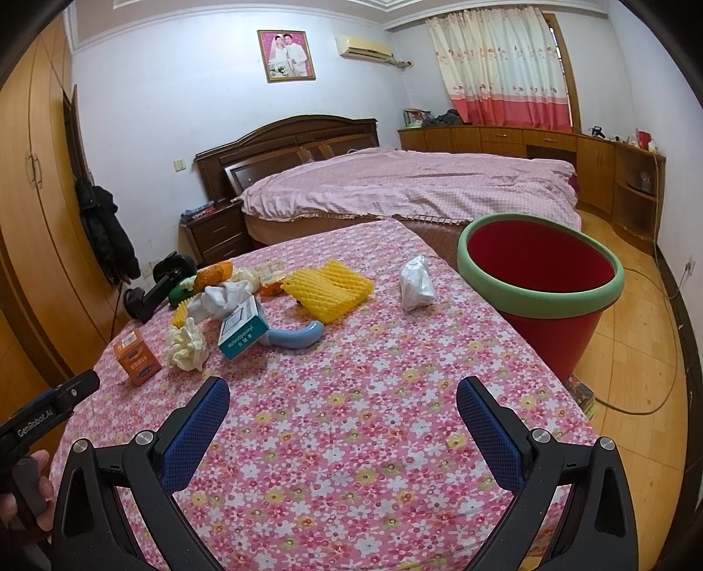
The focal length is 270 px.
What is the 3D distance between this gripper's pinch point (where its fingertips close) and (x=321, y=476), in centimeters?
8.0

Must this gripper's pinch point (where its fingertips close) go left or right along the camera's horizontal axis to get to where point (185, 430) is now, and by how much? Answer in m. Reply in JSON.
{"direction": "left", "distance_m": 0.053}

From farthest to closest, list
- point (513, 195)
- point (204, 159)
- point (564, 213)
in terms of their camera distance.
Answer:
point (204, 159) → point (513, 195) → point (564, 213)

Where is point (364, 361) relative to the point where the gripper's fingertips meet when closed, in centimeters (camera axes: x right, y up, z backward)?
(1.5, -1.6, -10.0)

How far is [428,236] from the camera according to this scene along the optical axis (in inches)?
32.67

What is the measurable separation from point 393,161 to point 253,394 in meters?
2.161

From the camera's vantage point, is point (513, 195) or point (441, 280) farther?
point (513, 195)

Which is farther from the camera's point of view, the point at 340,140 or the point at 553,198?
the point at 340,140

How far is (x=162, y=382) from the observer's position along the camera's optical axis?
0.829 feet

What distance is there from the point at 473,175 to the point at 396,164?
32.12 inches

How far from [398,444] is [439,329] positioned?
0.393 ft

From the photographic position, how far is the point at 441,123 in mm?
2618

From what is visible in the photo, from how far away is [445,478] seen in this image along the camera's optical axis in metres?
0.129

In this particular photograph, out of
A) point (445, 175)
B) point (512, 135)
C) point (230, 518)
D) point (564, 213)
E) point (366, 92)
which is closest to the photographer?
point (230, 518)

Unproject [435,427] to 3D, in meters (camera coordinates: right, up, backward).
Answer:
(0.060, -0.085, -0.161)

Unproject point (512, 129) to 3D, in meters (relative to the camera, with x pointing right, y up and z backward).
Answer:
(1.767, 1.810, -2.049)

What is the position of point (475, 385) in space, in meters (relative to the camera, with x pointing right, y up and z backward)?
(0.051, -0.033, -0.094)

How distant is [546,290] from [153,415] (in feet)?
1.931

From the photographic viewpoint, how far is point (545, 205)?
0.589 m

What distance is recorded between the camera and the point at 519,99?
6.442ft

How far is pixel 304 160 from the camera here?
2237 mm

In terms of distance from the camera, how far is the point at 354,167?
6.327 ft

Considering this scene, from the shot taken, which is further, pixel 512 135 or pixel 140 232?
pixel 512 135

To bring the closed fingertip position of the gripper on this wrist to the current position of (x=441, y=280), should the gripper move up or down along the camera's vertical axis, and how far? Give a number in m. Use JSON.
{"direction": "up", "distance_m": 0.060}

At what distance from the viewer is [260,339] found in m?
0.266

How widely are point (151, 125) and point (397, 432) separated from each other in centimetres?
238.6

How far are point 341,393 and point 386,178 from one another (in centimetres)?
142.7
